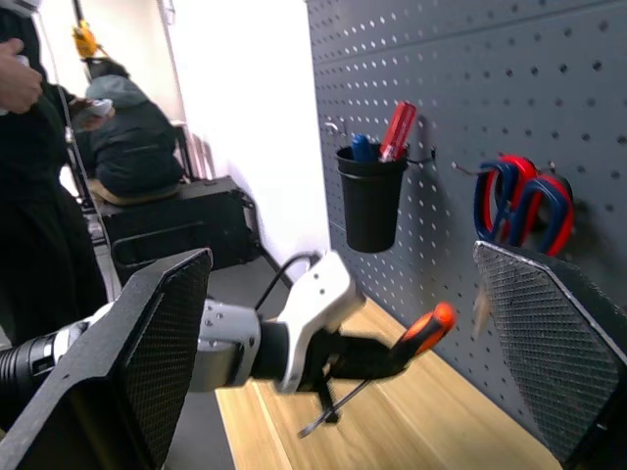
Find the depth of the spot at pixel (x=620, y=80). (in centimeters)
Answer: 25.7 cm
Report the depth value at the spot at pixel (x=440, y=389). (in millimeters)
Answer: 480 mm
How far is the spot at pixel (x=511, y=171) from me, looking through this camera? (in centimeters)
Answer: 29.8 cm
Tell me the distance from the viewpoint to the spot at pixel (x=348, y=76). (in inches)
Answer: 23.0 in
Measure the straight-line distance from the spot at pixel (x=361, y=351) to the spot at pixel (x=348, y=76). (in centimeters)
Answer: 43.0 cm
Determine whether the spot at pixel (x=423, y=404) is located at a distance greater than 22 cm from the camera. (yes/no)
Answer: yes
